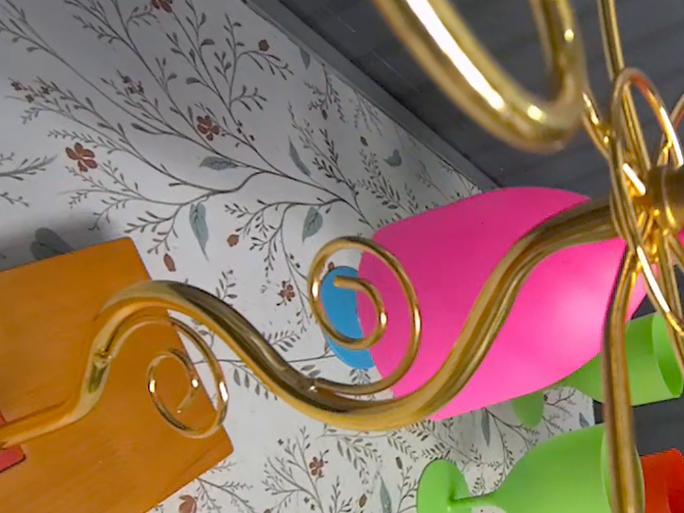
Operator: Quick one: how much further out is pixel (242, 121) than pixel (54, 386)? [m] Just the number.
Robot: 0.166
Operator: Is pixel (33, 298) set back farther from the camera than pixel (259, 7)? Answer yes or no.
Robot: No
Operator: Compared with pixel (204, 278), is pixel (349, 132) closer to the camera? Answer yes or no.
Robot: No
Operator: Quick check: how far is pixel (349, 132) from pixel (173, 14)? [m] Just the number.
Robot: 0.155
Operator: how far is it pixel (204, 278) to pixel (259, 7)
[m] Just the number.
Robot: 0.212
